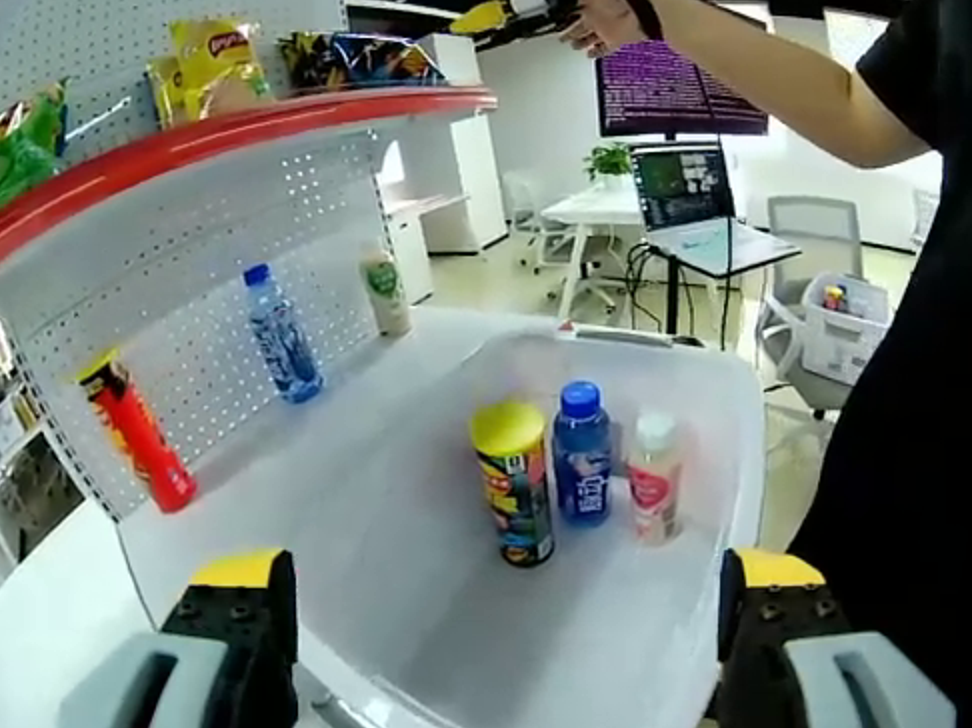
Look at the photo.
Suppose a robot must pull the shopping basket at (703, 407), not push it, so it ends up further off-centre in the image. Which side of the shopping basket at (703, 407) should the gripper hold, right or left? Answer: right
If the camera wanted to lean toward the shopping basket at (703, 407), which way would it lean, right or left? Answer: right
